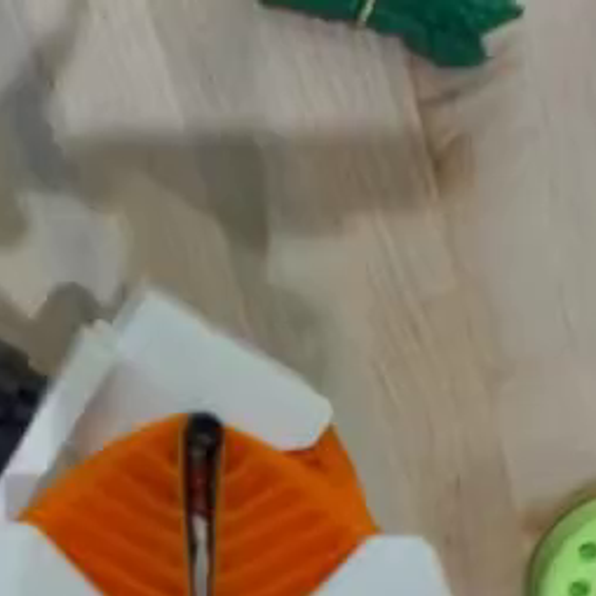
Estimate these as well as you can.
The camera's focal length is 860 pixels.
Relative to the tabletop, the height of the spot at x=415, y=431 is zero centimetres.
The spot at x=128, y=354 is eighteen centimetres above the tabletop.
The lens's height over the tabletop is thirty-seven centimetres.
